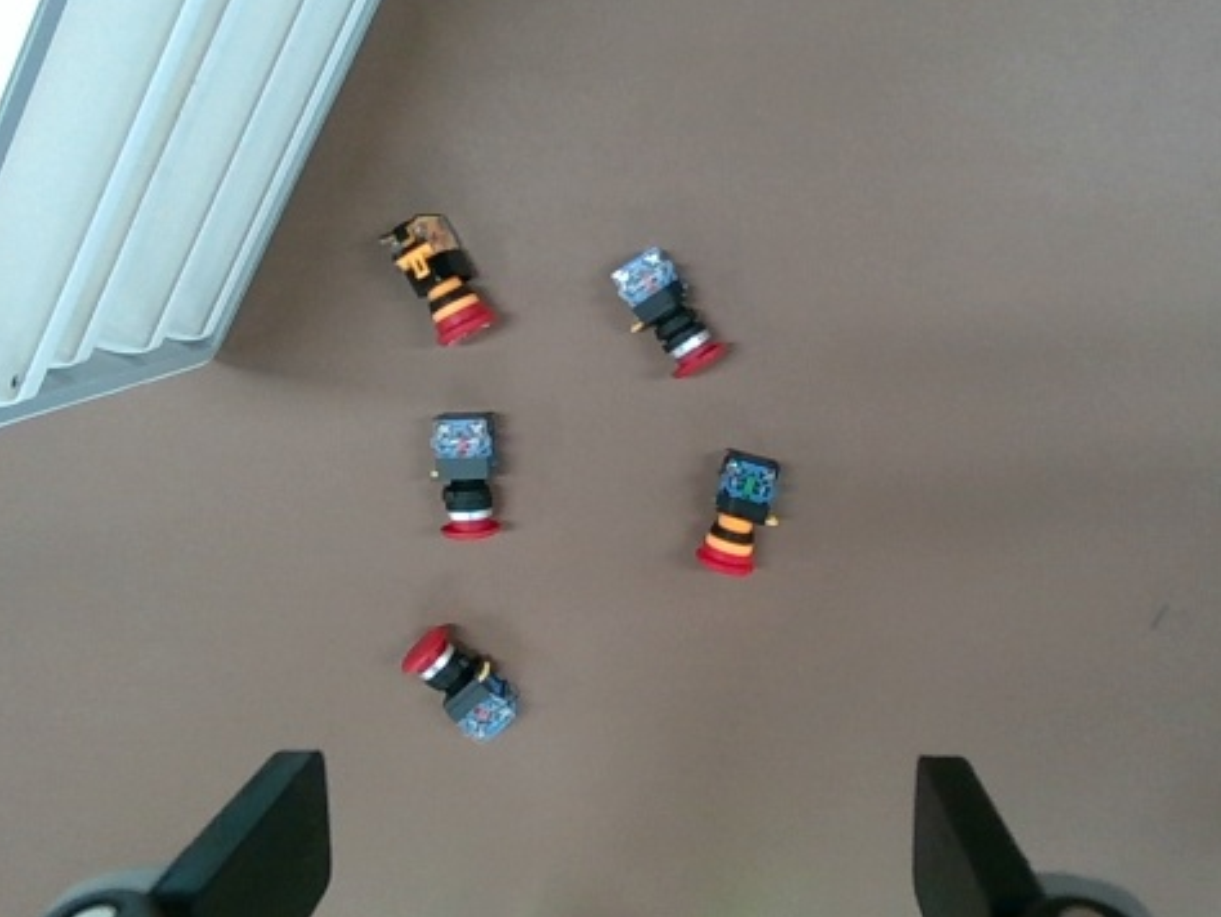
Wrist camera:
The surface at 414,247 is 1.3 in above the table.
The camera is 24.8 in above the table.
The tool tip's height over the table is 19.0 in.
